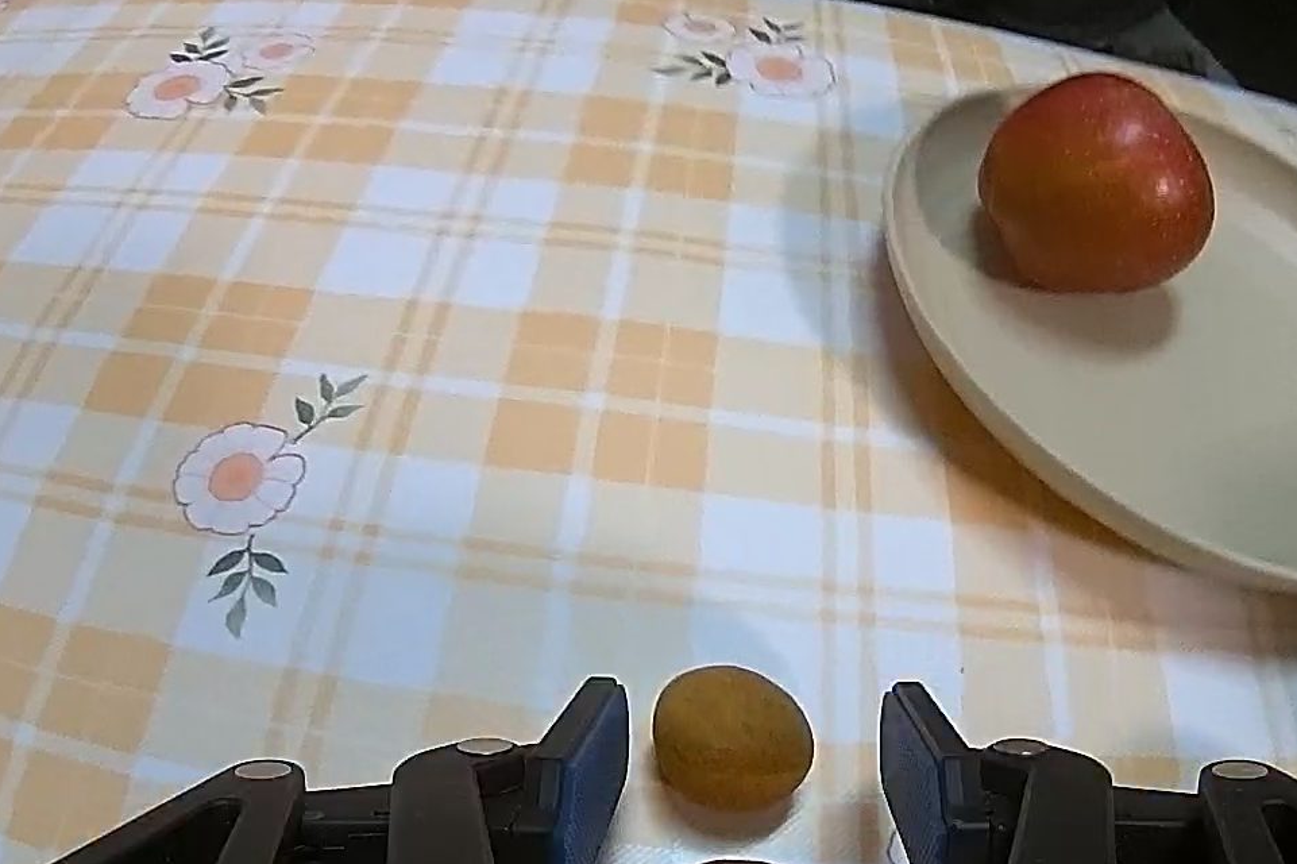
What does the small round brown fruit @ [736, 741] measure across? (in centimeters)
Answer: 2.8 centimeters
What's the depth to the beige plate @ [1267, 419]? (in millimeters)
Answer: 260 millimeters
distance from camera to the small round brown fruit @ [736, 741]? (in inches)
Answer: 6.5 inches
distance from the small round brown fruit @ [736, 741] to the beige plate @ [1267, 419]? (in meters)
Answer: 0.187 meters
